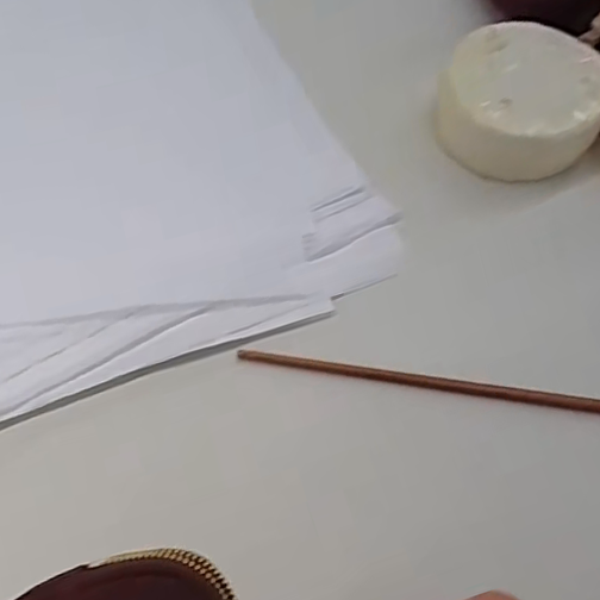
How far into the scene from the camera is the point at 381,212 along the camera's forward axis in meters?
0.427

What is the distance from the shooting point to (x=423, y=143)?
1.540 feet

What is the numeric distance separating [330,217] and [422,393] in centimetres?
11.5

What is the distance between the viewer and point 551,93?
0.437m

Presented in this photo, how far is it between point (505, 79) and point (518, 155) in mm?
50

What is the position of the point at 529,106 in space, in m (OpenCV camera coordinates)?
(0.129, -0.108, 0.430)

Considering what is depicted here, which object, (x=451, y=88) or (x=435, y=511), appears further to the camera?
(x=451, y=88)

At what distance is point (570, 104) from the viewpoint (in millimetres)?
432

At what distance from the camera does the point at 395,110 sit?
468 millimetres

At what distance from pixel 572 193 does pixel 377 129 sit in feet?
0.417

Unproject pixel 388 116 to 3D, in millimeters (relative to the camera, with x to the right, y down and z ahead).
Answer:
(55, -114, 469)

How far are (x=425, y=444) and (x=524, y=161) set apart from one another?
6.85 inches

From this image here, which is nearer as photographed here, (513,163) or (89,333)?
(89,333)

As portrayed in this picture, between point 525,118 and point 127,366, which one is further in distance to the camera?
point 525,118

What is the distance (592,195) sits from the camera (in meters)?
0.458

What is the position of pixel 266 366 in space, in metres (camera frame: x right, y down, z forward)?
(-0.019, 0.036, 0.375)

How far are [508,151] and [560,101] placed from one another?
41mm

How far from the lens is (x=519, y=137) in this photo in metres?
0.418

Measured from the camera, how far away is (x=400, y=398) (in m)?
0.385

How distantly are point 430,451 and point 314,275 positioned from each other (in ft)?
0.389

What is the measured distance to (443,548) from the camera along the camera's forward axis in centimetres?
39.6
